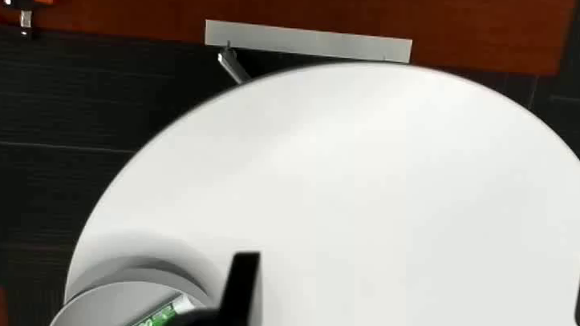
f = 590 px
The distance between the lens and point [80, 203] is 53 in.
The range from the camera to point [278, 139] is 22 in.
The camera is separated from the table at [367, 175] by 23 in.
